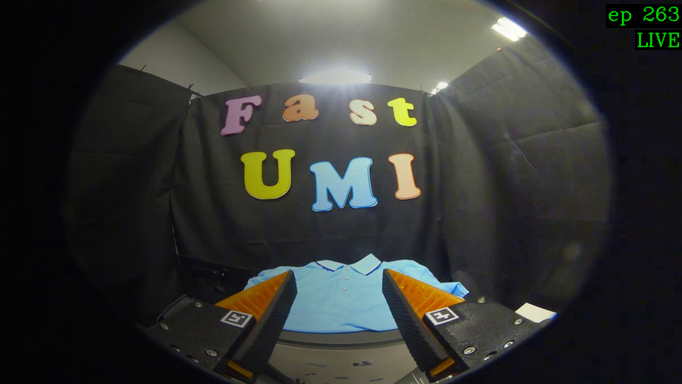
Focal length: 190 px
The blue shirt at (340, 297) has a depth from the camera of 11.3 inches.
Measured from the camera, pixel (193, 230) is 30.7 inches away.
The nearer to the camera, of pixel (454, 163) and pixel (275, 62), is pixel (454, 163).
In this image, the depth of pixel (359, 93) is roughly 45.1 inches.
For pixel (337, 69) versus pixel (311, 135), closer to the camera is pixel (311, 135).
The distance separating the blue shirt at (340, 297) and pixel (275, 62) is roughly 120.8 inches.
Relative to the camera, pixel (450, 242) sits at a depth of 34.2 inches.
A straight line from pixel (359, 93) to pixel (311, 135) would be 20.9 inches long.
